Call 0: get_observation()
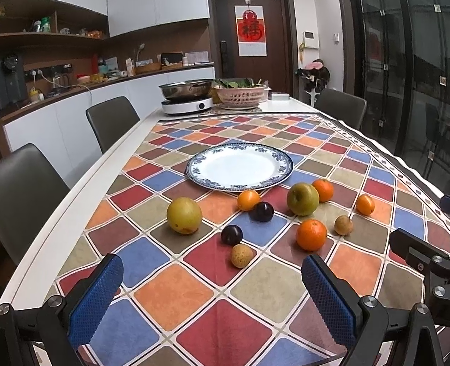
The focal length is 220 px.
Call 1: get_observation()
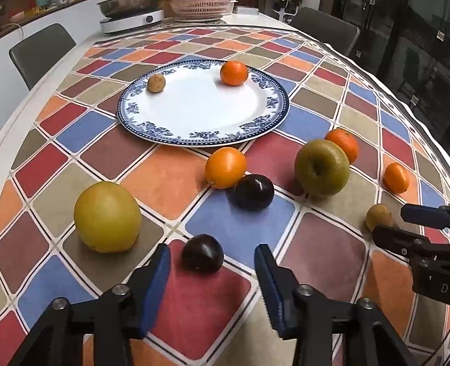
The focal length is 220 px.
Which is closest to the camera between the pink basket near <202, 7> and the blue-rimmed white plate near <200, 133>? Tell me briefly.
The blue-rimmed white plate, it seems.
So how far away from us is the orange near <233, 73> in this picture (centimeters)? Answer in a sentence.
It's about 27.7 centimeters away.
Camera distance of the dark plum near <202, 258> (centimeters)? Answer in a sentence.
It's roughly 12.9 centimeters from the lens.
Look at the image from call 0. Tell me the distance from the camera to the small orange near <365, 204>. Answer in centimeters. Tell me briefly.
29.3 centimeters, roughly.
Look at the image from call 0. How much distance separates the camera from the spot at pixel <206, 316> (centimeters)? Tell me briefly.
Approximately 18.8 centimeters.
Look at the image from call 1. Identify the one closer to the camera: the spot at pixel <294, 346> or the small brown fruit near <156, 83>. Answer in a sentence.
I'd say the spot at pixel <294, 346>.
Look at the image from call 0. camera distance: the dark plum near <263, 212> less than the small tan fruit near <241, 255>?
No
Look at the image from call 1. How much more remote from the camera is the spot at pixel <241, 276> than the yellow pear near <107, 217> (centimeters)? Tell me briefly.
2.3 centimeters.
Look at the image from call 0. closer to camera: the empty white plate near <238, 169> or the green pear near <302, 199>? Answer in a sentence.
The green pear is closer.
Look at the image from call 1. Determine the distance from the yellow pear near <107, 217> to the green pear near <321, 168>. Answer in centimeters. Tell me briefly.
~15.7 centimeters
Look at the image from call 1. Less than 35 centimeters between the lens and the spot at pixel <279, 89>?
Yes
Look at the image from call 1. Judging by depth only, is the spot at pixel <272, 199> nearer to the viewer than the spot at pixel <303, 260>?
No
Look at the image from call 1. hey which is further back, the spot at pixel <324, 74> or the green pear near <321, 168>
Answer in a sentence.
The spot at pixel <324, 74> is more distant.
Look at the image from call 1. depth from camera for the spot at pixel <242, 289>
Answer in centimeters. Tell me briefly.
Around 13.5 centimeters.
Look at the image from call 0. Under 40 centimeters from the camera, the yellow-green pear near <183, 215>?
Yes
